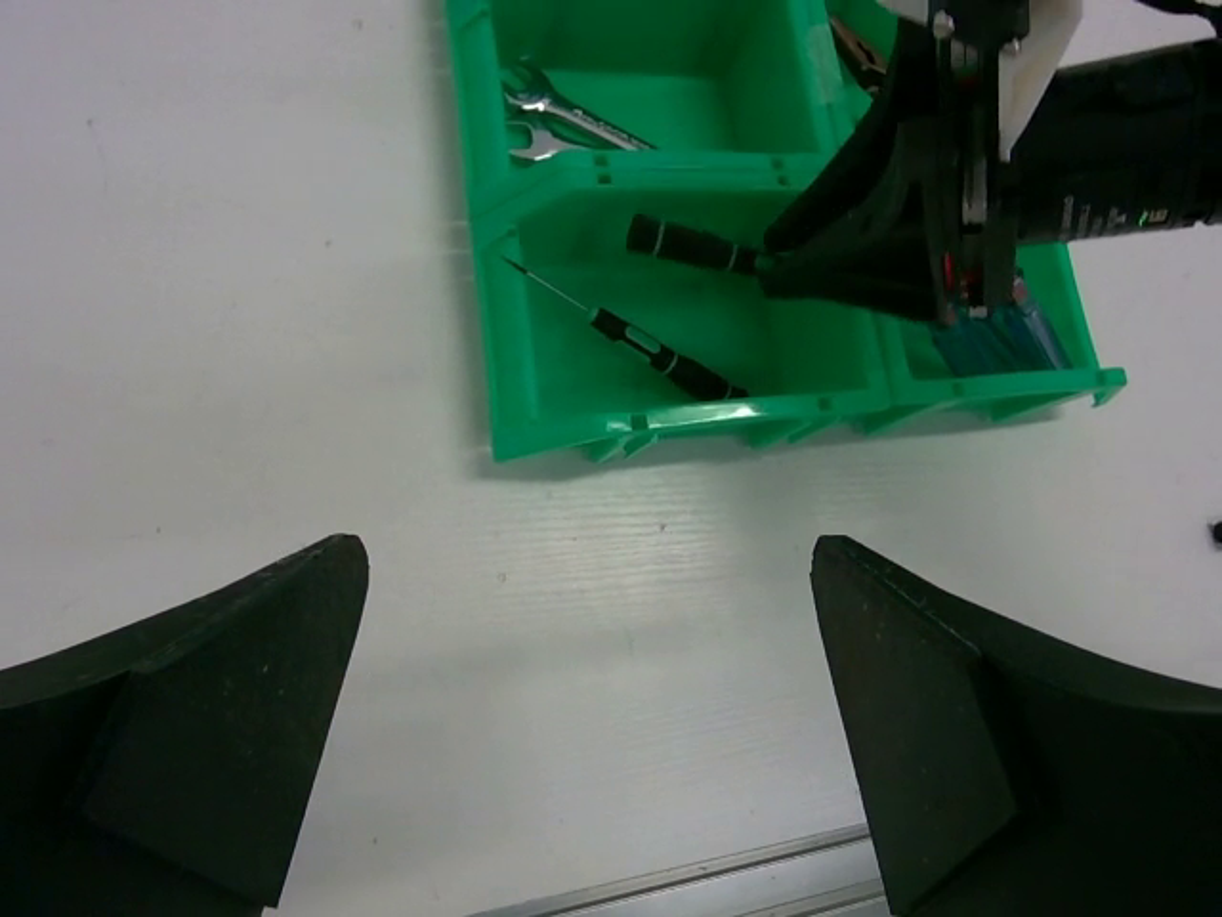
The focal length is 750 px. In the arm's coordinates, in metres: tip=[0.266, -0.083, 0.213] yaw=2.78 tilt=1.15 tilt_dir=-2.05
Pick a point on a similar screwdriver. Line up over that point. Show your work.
Similar screwdriver: pixel (694, 377)
Going straight down, the gripper lands at: (494, 613)
Offset right in the image ≈ 0.094 m
Offset up in the image ≈ 0.117 m
Image right, in the arm's axes = (cos(yaw), sin(yaw)) = (cos(2.78), sin(2.78)) = (-0.935, 0.354)
Image up, in the arm's axes = (-sin(yaw), cos(yaw)) = (-0.354, -0.935)
Move = offset right · image right + offset up · image up = 0.094 · (-0.935, 0.354) + 0.117 · (-0.354, -0.935) = (-0.129, -0.076) m
Goal = tip + move = (0.266, -0.083) + (-0.129, -0.076) = (0.137, -0.159) m
Distance to move = √((-0.129)² + (-0.076)²) = 0.150 m
Lined up already (within 0.02 m)? 0.150 ≥ 0.02, so no
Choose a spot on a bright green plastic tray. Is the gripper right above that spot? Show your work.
Bright green plastic tray: pixel (736, 85)
Going straight down, the gripper lands at: (494, 613)
Offset right in the image ≈ 0.126 m
Offset up in the image ≈ 0.301 m
Image right, in the arm's axes = (cos(yaw), sin(yaw)) = (cos(2.78), sin(2.78)) = (-0.935, 0.354)
Image up, in the arm's axes = (-sin(yaw), cos(yaw)) = (-0.354, -0.935)
Move = offset right · image right + offset up · image up = 0.126 · (-0.935, 0.354) + 0.301 · (-0.354, -0.935) = (-0.224, -0.237) m
Goal = tip + move = (0.266, -0.083) + (-0.224, -0.237) = (0.042, -0.320) m
Distance to move = √((-0.224)² + (-0.237)²) = 0.326 m
Lined up (within 0.02 m)? 0.326 ≥ 0.02, so no
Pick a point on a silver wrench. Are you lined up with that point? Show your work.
Silver wrench: pixel (531, 94)
Going straight down, the gripper lands at: (494, 613)
Offset right in the image ≈ 0.009 m
Offset up in the image ≈ 0.281 m
Image right, in the arm's axes = (cos(yaw), sin(yaw)) = (cos(2.78), sin(2.78)) = (-0.935, 0.354)
Image up, in the arm's axes = (-sin(yaw), cos(yaw)) = (-0.354, -0.935)
Move = offset right · image right + offset up · image up = 0.009 · (-0.935, 0.354) + 0.281 · (-0.354, -0.935) = (-0.108, -0.260) m
Goal = tip + move = (0.266, -0.083) + (-0.108, -0.260) = (0.158, -0.343) m
Distance to move = √((-0.108)² + (-0.260)²) = 0.282 m
Lined up (within 0.02 m)? 0.282 ≥ 0.02, so no
